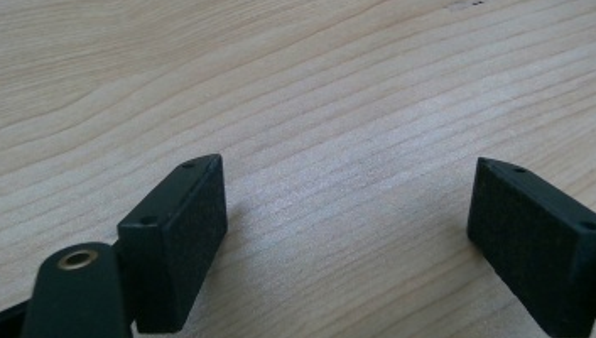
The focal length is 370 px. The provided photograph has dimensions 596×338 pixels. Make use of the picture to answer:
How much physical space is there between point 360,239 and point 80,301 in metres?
0.074

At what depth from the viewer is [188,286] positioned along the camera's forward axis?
68 millimetres

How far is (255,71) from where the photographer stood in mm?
136

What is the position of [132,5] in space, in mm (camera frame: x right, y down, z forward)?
(-69, -68, 154)

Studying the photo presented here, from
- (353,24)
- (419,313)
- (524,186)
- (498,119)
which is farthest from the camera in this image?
(353,24)

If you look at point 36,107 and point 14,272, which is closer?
point 14,272

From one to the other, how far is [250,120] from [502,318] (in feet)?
0.312

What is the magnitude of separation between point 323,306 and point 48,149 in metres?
0.102

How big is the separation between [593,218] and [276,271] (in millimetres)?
74

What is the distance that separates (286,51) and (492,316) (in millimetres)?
110

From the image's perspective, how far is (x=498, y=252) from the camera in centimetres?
7.9

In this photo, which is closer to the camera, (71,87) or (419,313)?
(419,313)

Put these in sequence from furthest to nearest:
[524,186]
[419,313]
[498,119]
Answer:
[498,119] → [419,313] → [524,186]

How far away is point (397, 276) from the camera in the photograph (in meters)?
0.101

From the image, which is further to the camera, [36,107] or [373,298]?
[36,107]

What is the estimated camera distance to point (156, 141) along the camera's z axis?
12.3cm

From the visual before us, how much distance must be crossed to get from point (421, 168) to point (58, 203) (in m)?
0.113

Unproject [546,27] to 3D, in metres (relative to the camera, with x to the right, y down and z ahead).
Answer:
(0.101, -0.057, 0.142)

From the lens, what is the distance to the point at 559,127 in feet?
0.396

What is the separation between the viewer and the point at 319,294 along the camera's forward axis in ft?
0.329

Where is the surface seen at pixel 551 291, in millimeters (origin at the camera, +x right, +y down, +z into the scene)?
(45, 22, 63)

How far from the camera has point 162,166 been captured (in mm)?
119

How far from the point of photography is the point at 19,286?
10.4 centimetres
